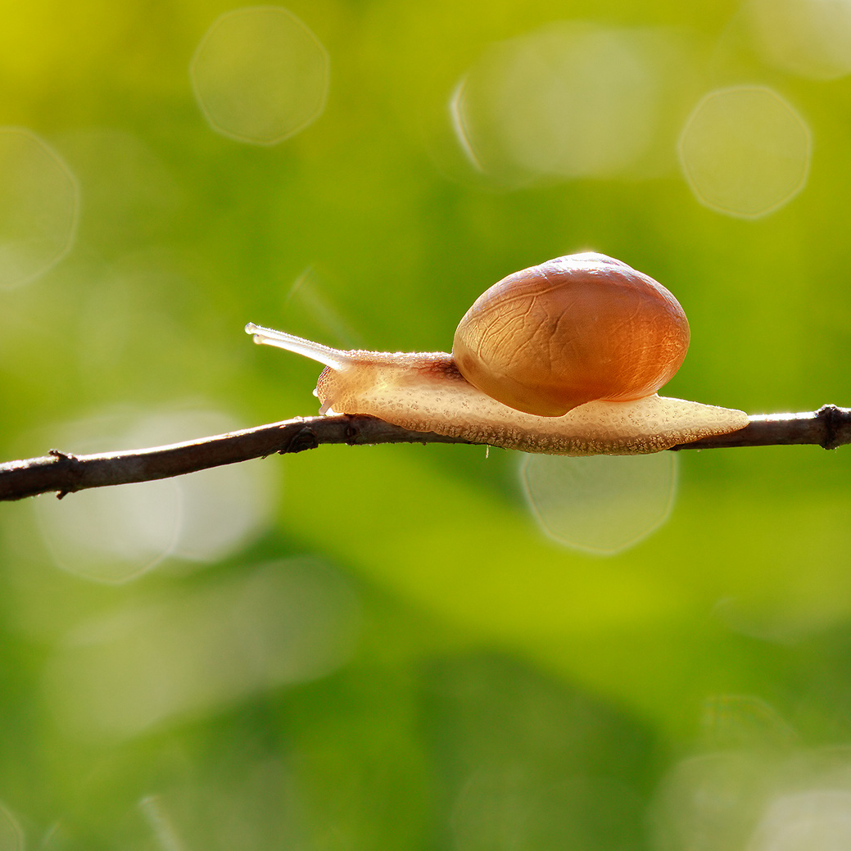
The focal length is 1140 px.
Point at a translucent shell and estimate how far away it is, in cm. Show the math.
Pixel: (572, 335)
Opposite edges: (453, 349), (686, 322)
Apparent size = √((686 - 453)² + (349 - 322)²) = 235 px
True size ≈ 1.9 cm
Distance = focal length × true size / apparent size = 1140 × 1.9 / 235 = 9.2 cm
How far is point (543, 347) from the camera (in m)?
0.091
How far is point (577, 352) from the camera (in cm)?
9.1
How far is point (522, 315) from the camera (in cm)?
9.2
